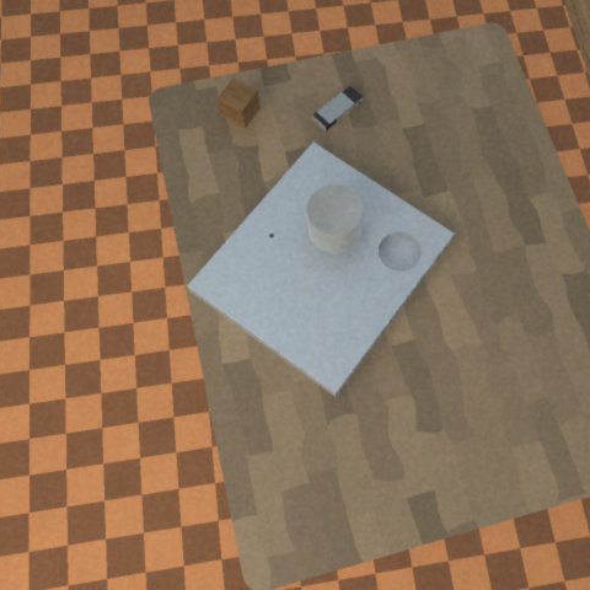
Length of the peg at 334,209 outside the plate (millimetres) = 39
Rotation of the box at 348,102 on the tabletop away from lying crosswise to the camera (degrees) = 42
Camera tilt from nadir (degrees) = 20
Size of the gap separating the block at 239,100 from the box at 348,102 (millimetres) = 52
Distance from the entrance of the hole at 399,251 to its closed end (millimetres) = 13
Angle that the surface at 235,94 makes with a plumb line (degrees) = 90
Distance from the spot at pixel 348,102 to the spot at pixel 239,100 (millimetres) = 105
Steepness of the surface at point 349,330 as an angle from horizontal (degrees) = 0
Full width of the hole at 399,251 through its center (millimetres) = 38
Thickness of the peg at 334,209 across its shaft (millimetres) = 47
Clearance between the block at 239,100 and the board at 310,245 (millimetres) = 67
